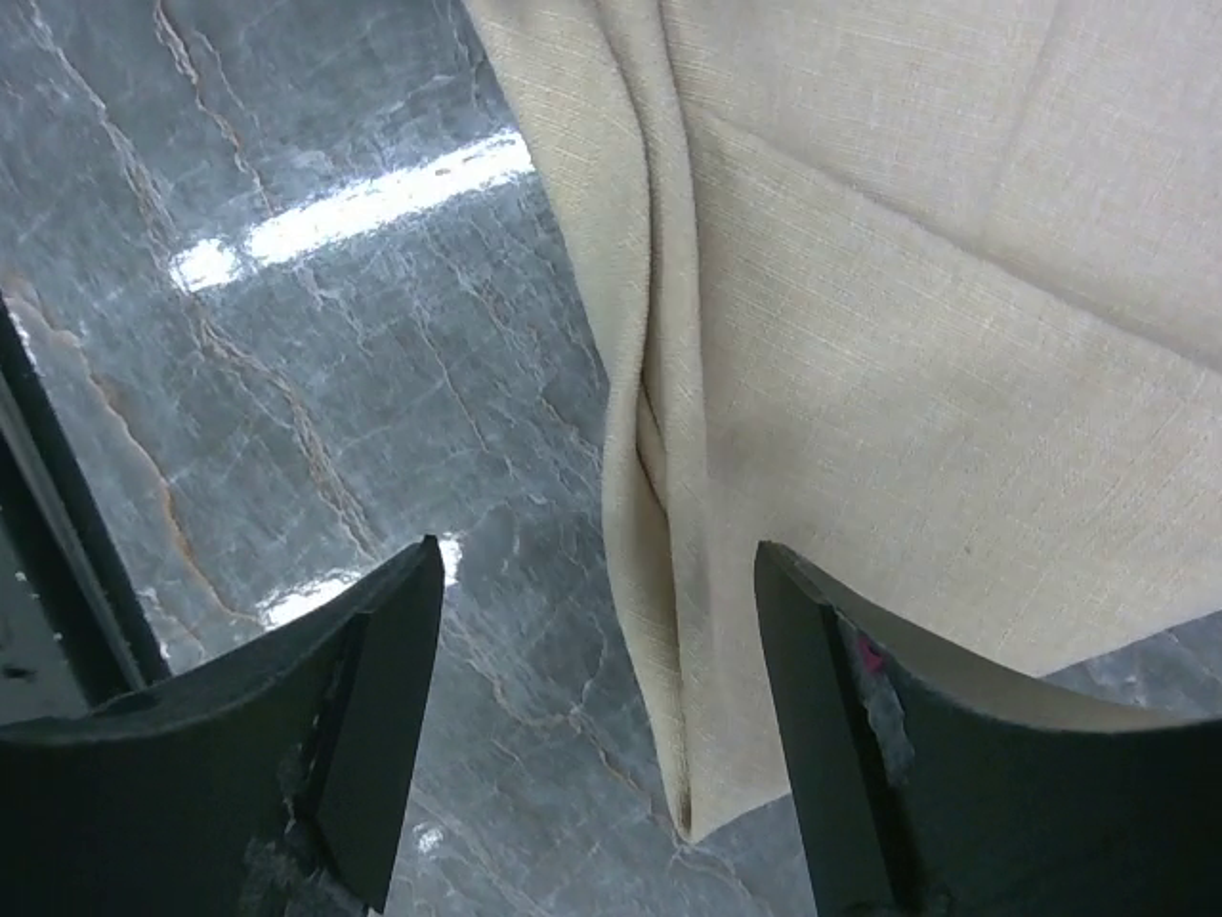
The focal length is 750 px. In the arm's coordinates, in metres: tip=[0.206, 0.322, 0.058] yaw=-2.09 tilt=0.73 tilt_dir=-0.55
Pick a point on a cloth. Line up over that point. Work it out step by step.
Cloth: at (892, 243)
Going straight down, the gripper lands at: (595, 528)
Gap right in the image: about 0.071 m
Gap up in the image: about 0.067 m
Image right, in the arm's axes = (cos(yaw), sin(yaw)) = (cos(-2.09), sin(-2.09)) = (-0.496, -0.868)
Image up, in the arm's axes = (-sin(yaw), cos(yaw)) = (0.868, -0.496)
Move = gap right * image right + gap up * image up = 0.071 * (-0.496, -0.868) + 0.067 * (0.868, -0.496) = (0.023, -0.095) m
New position = tip + move = (0.206, 0.322) + (0.023, -0.095) = (0.229, 0.227) m
Length of the move = sqrt(0.023^2 + (-0.095)^2) = 0.098 m
Lined up before the move (within 0.02 m)? 0.098 >= 0.02, so no
